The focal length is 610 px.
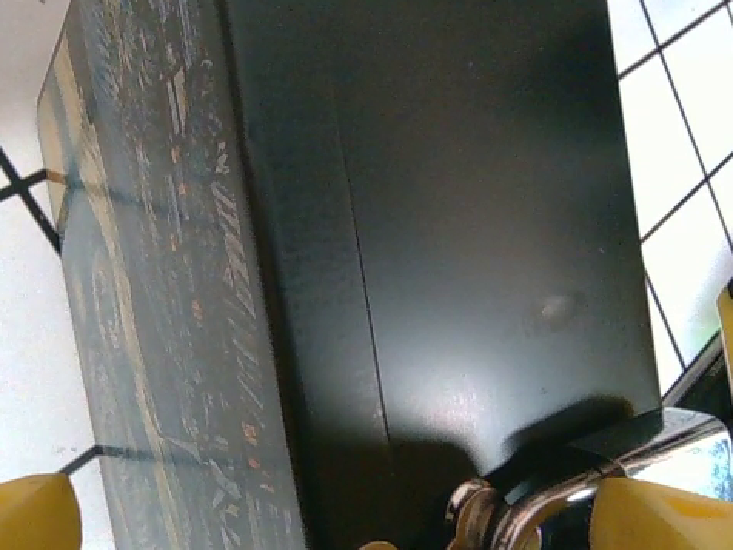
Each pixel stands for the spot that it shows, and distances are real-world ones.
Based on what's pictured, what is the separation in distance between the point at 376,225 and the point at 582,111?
52mm

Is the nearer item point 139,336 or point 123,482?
point 139,336

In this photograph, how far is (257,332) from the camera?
81 millimetres

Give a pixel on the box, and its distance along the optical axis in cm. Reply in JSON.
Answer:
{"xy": [453, 190], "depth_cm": 9.5}

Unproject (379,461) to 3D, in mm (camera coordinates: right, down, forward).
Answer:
(2, 26, 85)

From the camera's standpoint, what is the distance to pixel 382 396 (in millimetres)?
86

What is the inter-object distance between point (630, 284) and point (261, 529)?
0.267ft

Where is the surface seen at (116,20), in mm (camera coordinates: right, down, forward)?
(-47, -48, 112)

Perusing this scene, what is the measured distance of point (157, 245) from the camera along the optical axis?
0.114 m

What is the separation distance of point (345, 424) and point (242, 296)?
0.074ft

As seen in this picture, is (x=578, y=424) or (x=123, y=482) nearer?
(x=578, y=424)

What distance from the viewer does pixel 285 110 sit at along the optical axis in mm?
79

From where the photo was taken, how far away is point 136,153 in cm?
11.4

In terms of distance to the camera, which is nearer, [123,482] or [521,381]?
[521,381]

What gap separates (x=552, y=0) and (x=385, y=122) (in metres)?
0.046

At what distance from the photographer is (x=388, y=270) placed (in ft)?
0.287

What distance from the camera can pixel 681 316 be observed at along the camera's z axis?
0.435 m

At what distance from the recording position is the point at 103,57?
0.124 metres
